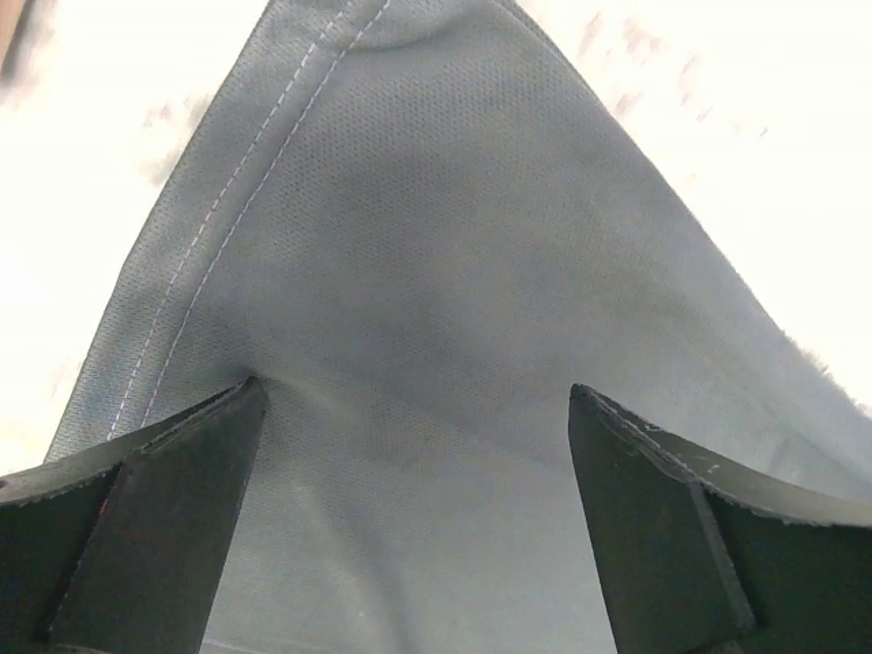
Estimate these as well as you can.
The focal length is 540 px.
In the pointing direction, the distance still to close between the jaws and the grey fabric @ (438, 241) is 3.3 cm.
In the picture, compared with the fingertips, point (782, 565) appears lower.
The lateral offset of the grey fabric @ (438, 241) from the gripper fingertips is 0.7 cm right.
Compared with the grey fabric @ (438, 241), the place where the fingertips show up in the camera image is lower.
